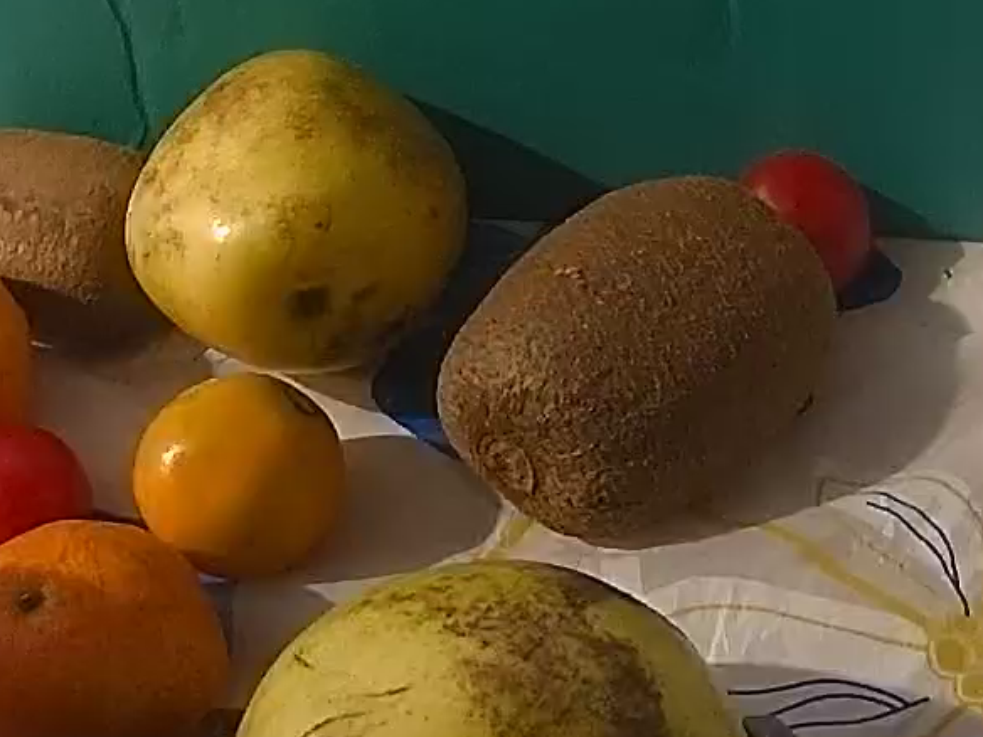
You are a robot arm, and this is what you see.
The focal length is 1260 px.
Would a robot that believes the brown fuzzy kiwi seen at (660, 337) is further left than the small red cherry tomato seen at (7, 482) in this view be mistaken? Yes
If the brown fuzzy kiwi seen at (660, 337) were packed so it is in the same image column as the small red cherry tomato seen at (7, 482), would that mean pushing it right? No
